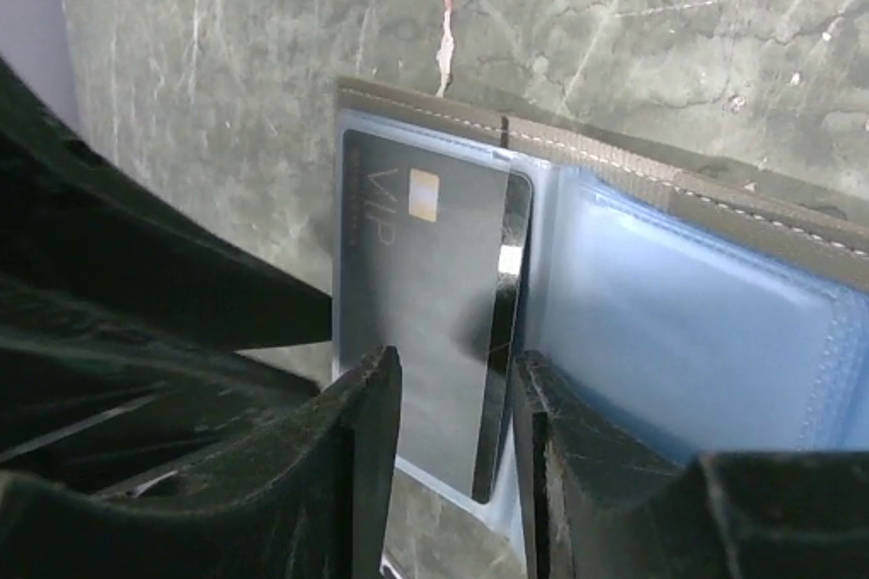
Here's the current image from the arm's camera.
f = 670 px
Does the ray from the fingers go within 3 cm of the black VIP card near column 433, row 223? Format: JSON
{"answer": true}

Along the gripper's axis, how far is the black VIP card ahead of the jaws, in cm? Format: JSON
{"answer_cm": 2.5}

